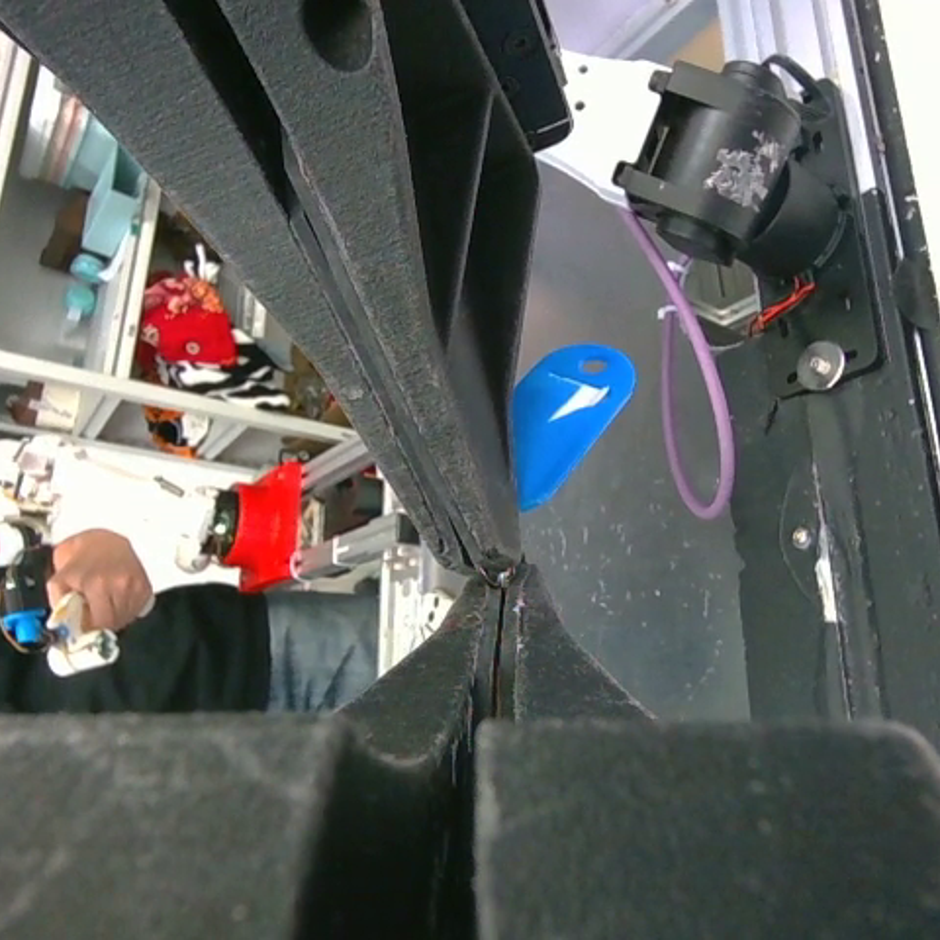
Prompt: wondering how long the blue tag seen at (572,392) is
[centimeters]
Response: 2.6 cm

Prompt: Please work out how wide the blue tag seen at (572,392) is. [centimeters]
Response: 1.7 cm

